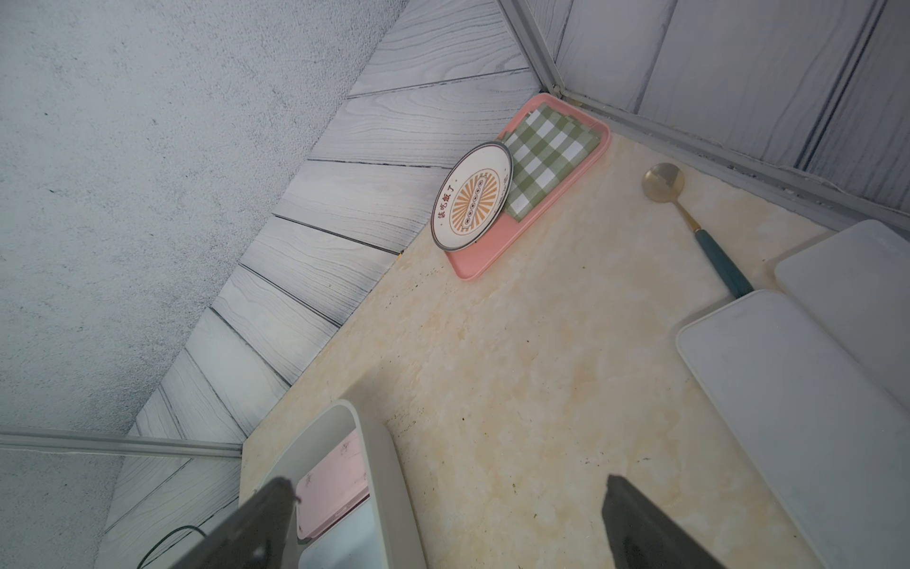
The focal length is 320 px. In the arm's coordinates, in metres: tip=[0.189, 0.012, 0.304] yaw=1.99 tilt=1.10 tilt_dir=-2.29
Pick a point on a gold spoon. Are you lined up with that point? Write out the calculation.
Gold spoon: pixel (664, 183)
Spot straight below the gripper: (650, 481)
Gap right in the picture ≈ 0.089 m
Gap up in the picture ≈ 0.291 m
Picture right, in the arm's axes = (cos(yaw), sin(yaw)) = (cos(1.99), sin(1.99)) = (-0.407, 0.913)
Picture up, in the arm's axes = (-sin(yaw), cos(yaw)) = (-0.913, -0.407)
Move = gap right × picture right + gap up × picture up = 0.089 × (-0.407, 0.913) + 0.291 × (-0.913, -0.407) = (-0.302, -0.037) m
Target = tip + move = (0.189, 0.012) + (-0.302, -0.037) = (-0.113, -0.025) m
Distance to move = √((-0.302)² + (-0.037)²) = 0.304 m
Lined up (within 0.02 m)? 0.304 ≥ 0.02, so no
